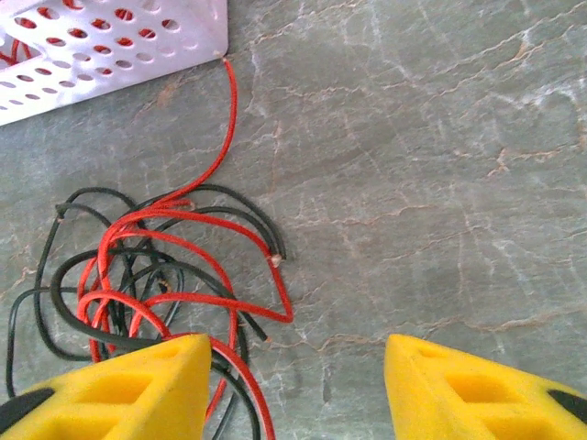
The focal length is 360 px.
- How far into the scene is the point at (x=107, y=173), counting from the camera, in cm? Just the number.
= 22.8
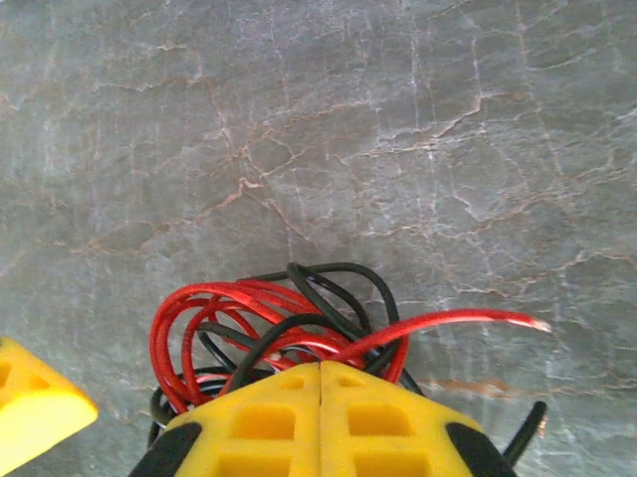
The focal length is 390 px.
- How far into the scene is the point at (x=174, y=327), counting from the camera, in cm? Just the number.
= 20.1
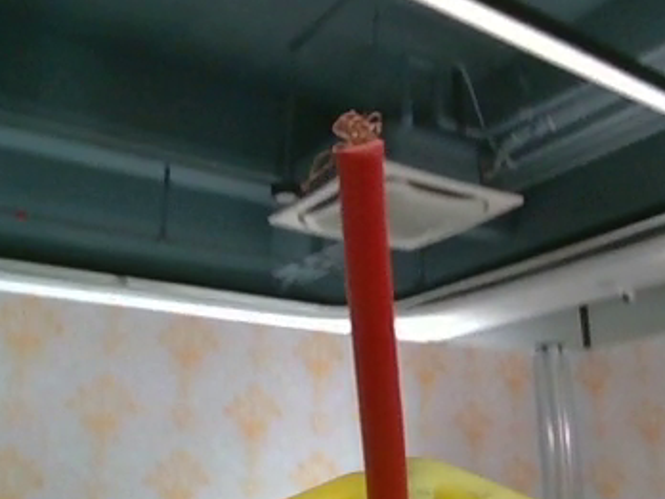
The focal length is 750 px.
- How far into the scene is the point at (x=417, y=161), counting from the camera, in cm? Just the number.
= 335.7
